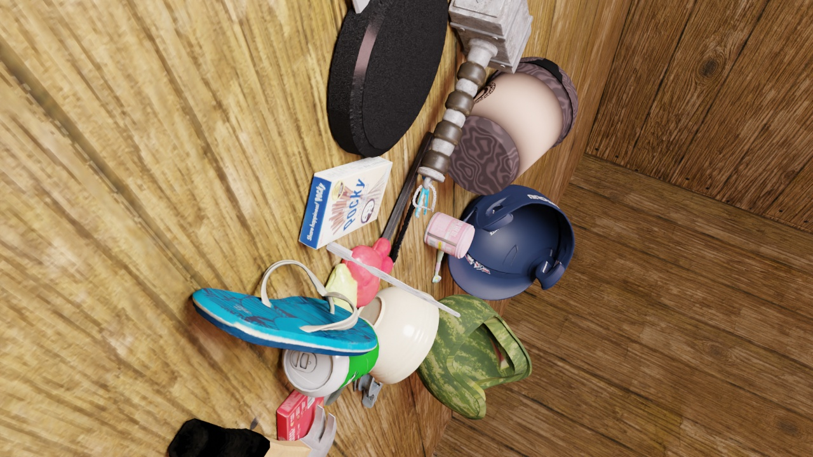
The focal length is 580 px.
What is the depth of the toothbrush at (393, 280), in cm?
69.4
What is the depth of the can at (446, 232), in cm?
108.8
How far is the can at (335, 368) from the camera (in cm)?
75.5
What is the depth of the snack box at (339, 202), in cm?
68.0
